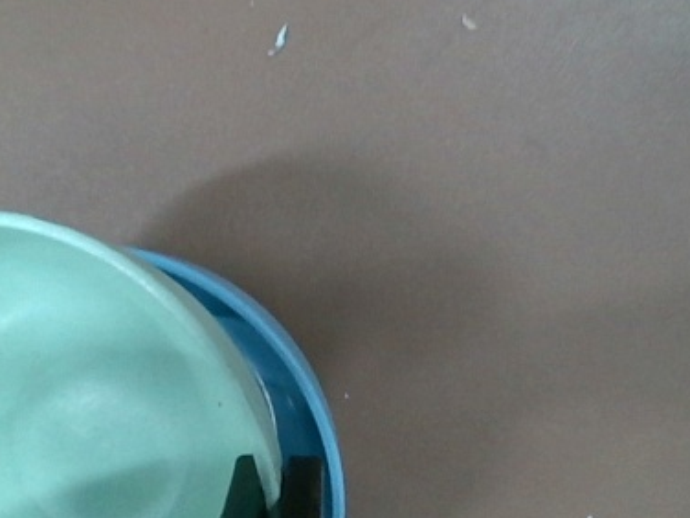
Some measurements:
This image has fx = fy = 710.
From the viewpoint, the spot at (545, 304) is farther than the spot at (134, 445) by approximately 4 centimetres.
The distance between the camera and the spot at (443, 247) comes out to 22 centimetres.
In this image, the depth of the spot at (452, 65) is roughly 21 centimetres.
The spot at (667, 337) lies at roughly 22 centimetres from the camera.
The photo places the spot at (672, 225) at a depth of 21 centimetres.
